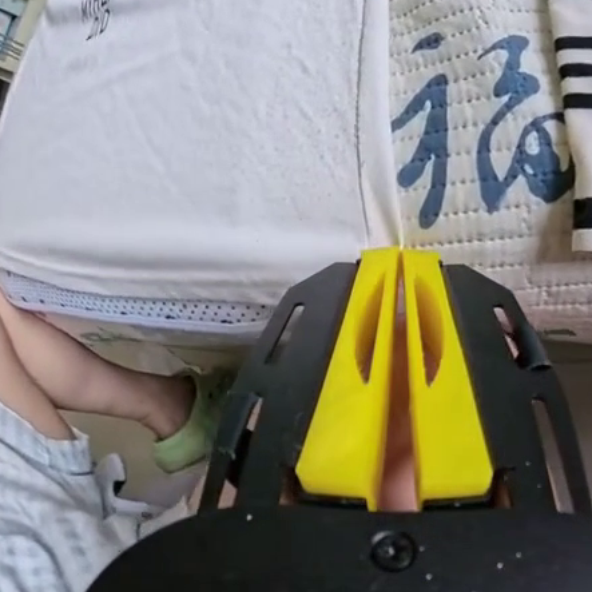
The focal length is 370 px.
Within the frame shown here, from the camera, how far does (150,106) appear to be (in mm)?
255

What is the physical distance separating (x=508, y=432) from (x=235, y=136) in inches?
8.30

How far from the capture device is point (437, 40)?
16.6 centimetres

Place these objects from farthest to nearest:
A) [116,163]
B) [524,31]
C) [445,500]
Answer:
[116,163]
[524,31]
[445,500]

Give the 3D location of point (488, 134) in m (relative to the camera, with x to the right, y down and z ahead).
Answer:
(0.090, -0.078, 0.153)

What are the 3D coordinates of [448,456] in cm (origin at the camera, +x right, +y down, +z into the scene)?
(2.6, 2.9, 6.0)

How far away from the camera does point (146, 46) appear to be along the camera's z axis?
266 mm

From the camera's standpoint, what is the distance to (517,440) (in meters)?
0.058

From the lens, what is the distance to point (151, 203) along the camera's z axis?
24.8cm

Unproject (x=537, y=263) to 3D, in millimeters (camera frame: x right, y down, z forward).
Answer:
(117, -14, 157)

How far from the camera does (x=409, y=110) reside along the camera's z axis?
177mm

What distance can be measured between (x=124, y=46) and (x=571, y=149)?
14.14 inches

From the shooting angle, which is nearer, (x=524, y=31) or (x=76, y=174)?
(x=524, y=31)

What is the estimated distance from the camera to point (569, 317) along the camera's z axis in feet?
0.552

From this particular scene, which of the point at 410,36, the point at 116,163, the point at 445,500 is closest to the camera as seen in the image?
the point at 445,500

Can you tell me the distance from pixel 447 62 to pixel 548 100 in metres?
0.059

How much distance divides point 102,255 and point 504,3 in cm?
31.9

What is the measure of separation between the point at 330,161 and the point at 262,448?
0.160 m

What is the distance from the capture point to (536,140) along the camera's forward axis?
0.141 m

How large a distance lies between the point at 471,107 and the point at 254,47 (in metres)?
0.144

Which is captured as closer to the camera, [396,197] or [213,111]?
[396,197]

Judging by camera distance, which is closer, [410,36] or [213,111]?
[410,36]

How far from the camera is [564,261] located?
0.492ft
